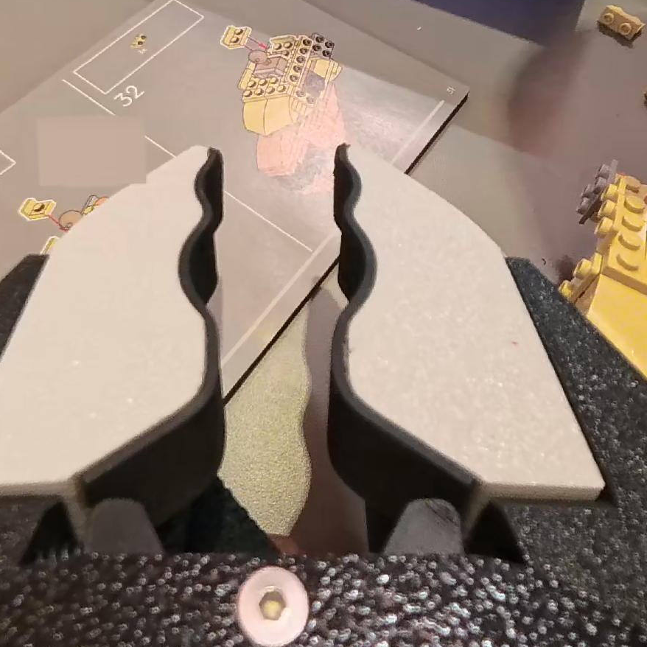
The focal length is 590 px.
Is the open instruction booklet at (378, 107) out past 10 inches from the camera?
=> nope
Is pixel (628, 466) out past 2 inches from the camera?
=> yep
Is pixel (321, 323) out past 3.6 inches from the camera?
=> yep
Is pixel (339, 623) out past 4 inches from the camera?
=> nope
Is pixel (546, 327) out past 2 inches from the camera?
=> yep
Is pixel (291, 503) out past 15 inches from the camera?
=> nope
